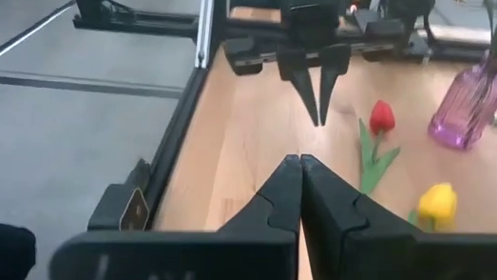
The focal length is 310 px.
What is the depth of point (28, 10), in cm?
248.5
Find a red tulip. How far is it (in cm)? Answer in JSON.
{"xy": [381, 117], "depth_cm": 41.1}
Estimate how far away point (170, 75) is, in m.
1.91
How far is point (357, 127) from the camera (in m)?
0.44
